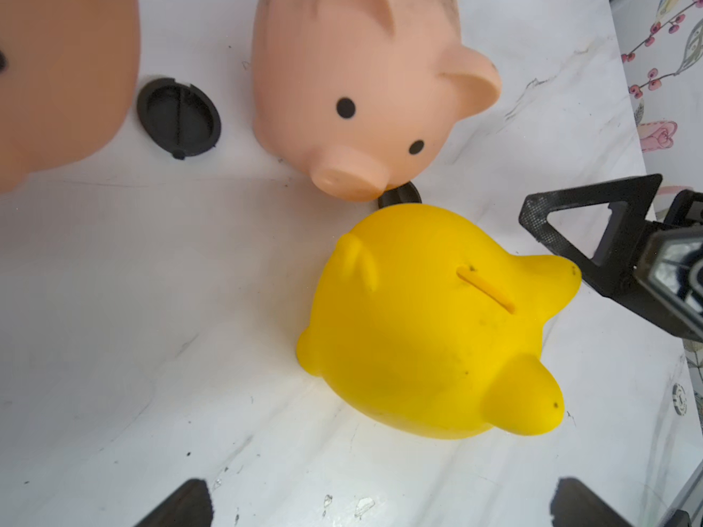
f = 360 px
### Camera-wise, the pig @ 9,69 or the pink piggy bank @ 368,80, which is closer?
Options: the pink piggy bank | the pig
the pig

